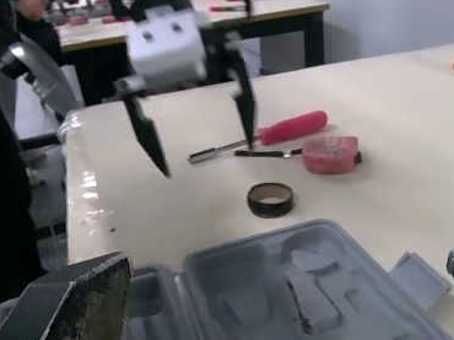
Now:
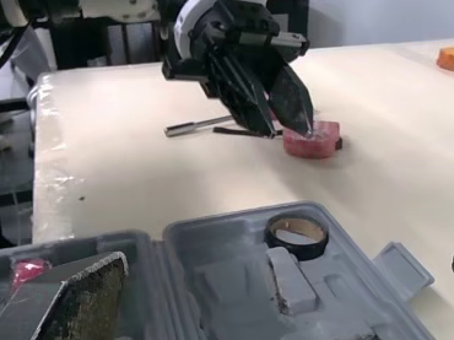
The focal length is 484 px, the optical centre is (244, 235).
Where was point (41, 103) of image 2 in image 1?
[70, 140]
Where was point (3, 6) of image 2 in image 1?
moved
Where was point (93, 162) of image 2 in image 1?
[122, 195]
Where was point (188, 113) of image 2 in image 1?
[209, 140]
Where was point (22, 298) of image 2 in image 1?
on the gripper
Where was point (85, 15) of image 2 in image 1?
moved
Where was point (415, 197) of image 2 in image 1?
[436, 206]
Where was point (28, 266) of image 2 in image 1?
hidden
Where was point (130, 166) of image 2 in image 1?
[157, 196]
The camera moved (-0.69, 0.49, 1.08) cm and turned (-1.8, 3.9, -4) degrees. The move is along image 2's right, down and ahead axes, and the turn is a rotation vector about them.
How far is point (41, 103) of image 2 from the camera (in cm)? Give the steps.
In image 1: (70, 140)
Lens distortion: small
Corrected for the turn = (70, 140) rotated by (1.8, -3.9, 4) degrees = (38, 108)
Parallax in y = 108 - 103 = 5 px, too small to triangulate
Depth by eye ≈ 61.6 cm
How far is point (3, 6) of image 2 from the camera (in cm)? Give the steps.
In image 1: it moved, so can't triangulate
Depth by eye ≈ 31.3 cm
